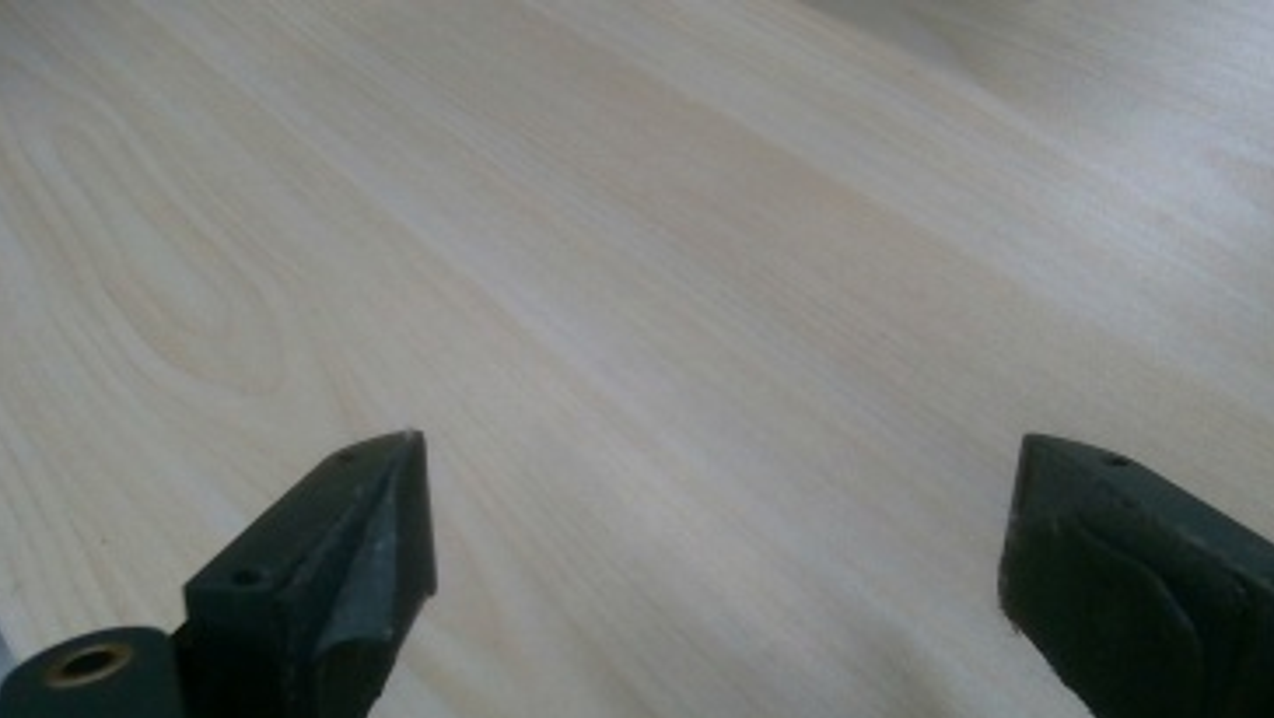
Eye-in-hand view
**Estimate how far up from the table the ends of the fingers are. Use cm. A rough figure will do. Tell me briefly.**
To bring its tips level with the table, the hand must descend 3 cm.

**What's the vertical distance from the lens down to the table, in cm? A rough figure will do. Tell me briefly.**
The camera is 13 cm above the table.

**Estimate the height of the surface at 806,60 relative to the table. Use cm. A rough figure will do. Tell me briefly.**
Measured up from the table, the surface at 806,60 is at 0 cm.

